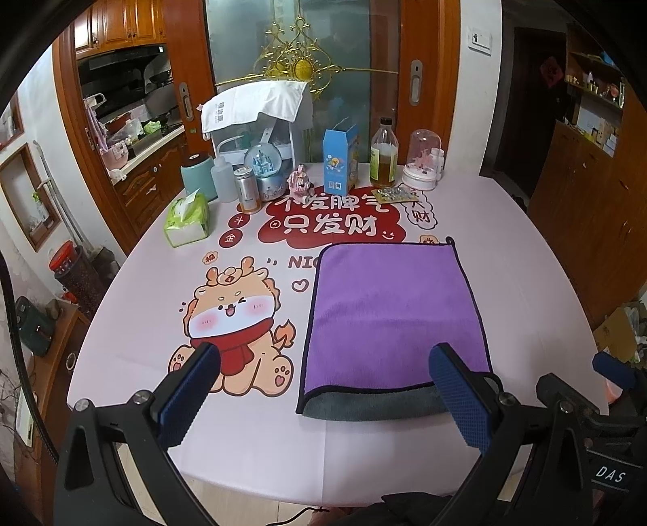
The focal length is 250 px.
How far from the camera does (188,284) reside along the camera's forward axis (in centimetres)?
44.9

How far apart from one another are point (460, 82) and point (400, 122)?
0.875ft

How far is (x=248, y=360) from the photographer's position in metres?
0.34

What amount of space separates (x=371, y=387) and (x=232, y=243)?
0.41m

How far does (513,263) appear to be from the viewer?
0.45 meters

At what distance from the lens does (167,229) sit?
1.610 ft

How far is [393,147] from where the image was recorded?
0.57 metres

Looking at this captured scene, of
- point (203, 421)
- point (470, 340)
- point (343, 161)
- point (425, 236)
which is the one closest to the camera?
point (203, 421)

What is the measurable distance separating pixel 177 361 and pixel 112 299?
0.28 meters

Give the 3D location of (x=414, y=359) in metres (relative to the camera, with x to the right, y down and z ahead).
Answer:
(0.135, 0.125, 0.330)

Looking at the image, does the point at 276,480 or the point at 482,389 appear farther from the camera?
the point at 276,480

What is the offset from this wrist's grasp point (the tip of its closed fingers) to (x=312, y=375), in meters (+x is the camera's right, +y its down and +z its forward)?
(-0.012, 0.105, 0.194)

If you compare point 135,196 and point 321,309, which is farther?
point 135,196

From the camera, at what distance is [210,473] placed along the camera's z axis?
8.96 inches

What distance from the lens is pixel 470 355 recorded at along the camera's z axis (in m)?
0.32

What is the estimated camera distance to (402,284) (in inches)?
16.67

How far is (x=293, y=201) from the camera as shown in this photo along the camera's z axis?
0.62 metres

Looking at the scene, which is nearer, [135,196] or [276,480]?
[276,480]

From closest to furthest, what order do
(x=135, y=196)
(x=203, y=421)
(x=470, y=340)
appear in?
(x=203, y=421), (x=470, y=340), (x=135, y=196)

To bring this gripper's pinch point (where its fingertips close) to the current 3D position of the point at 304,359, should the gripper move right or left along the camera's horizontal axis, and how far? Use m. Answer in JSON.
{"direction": "left", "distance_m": 0.025}

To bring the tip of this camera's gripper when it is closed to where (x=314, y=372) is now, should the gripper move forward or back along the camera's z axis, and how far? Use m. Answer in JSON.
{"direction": "forward", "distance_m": 0.197}

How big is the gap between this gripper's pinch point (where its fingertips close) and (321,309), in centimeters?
26.7

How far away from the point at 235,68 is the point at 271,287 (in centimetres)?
73.9

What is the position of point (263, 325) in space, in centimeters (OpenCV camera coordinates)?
(-9.4, 8.2, 38.7)

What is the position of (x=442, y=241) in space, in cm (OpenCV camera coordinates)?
(26.6, -7.1, 50.2)

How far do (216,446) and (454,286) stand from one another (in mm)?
469

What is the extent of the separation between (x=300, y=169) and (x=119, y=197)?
1.26 meters
